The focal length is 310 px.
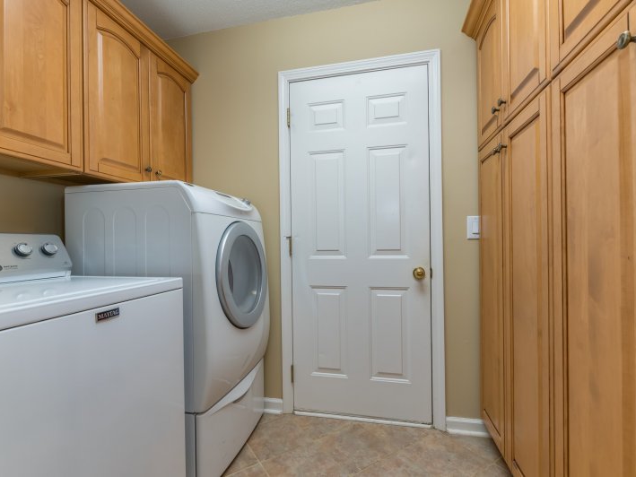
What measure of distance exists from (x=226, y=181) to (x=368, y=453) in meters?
1.75

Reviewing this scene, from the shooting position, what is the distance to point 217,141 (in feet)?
6.82

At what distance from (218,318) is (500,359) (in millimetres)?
1242

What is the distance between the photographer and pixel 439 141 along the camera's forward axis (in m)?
1.77

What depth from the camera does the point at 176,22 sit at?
6.49ft

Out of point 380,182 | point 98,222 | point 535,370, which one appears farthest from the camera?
point 380,182

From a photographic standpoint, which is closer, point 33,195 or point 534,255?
point 534,255

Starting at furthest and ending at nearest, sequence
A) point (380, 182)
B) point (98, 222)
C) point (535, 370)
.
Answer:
point (380, 182), point (98, 222), point (535, 370)

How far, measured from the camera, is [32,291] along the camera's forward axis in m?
0.88

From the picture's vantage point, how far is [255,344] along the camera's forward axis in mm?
1630

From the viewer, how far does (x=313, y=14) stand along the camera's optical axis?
1.93m

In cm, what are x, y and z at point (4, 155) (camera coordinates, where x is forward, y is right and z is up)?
(108, -110, 29)

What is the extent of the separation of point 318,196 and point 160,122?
1002mm

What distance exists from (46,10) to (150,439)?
5.23 ft

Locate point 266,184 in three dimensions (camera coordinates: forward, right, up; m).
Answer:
(2.00, -0.33, 0.35)

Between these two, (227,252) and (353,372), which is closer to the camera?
(227,252)

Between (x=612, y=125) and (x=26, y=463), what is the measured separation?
1.46m

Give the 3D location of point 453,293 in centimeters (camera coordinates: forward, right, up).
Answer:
(177, 75, -31)

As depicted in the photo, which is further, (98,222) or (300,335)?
(300,335)

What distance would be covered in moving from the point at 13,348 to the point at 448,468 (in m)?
1.71

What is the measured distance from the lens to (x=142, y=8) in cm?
184

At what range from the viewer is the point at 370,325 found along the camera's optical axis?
1866 millimetres

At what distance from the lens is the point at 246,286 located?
1706mm
